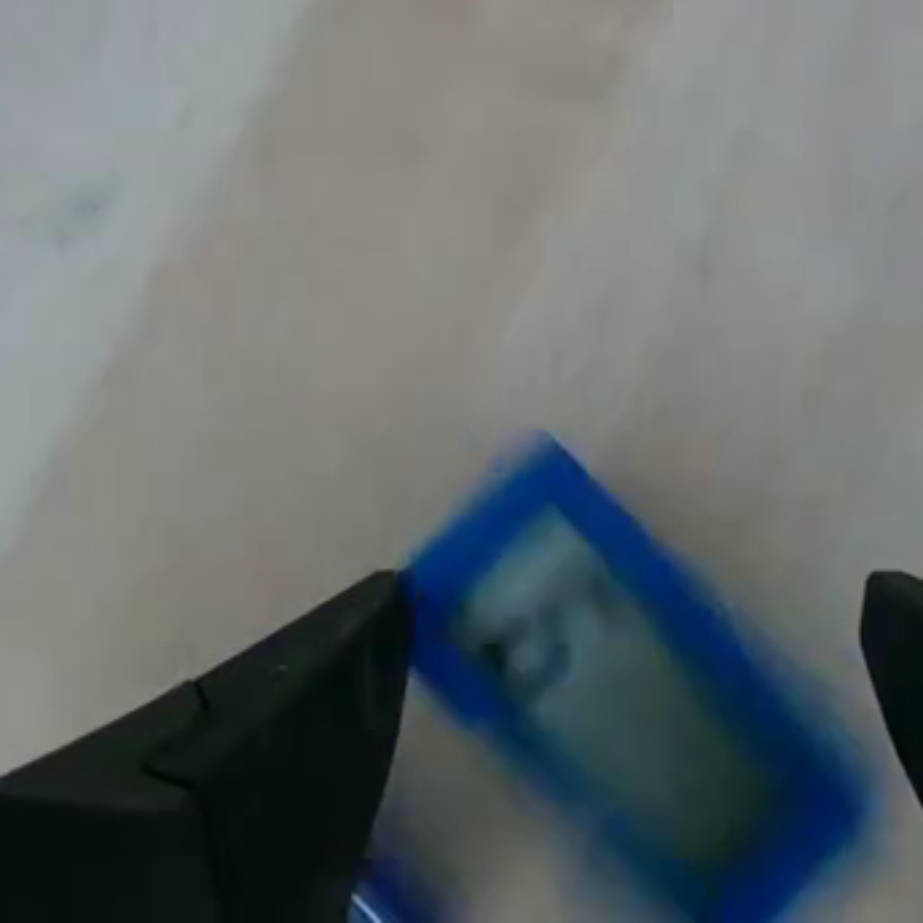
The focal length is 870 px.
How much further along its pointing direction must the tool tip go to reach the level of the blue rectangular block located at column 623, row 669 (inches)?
0.3 inches.
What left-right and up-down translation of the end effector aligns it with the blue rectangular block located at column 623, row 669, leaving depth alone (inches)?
Left by 0.0 inches, down by 0.6 inches.
